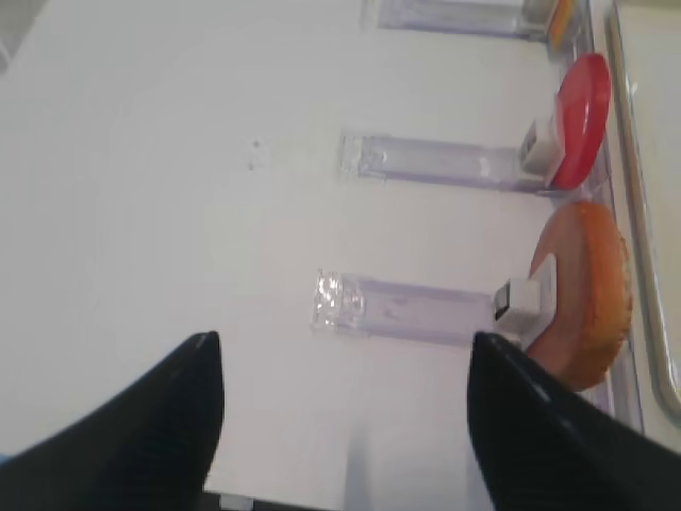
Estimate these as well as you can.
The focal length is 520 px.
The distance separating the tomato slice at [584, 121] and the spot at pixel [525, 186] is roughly 6.7 centimetres.
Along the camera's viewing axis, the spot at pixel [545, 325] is 26.5 centimetres out.
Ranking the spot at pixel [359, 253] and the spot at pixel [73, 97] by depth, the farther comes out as the spot at pixel [73, 97].
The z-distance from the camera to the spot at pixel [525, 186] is 36.0 centimetres.
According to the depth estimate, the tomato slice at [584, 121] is 30.4 centimetres from the camera.
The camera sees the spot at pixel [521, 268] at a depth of 33.3 centimetres.
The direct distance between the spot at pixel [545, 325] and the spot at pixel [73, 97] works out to 37.6 centimetres.
